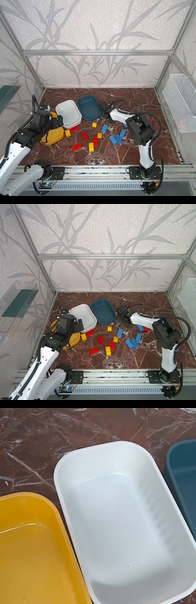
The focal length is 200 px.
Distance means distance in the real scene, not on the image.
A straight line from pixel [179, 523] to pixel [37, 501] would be 0.209m long.
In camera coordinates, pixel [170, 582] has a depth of 0.280m.
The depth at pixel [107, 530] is 0.339m.
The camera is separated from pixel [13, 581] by 0.288m.
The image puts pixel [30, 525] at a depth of 0.328m.
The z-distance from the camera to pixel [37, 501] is 0.295m.
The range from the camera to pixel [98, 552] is 0.319m.
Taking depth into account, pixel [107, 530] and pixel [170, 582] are 0.127m apart.
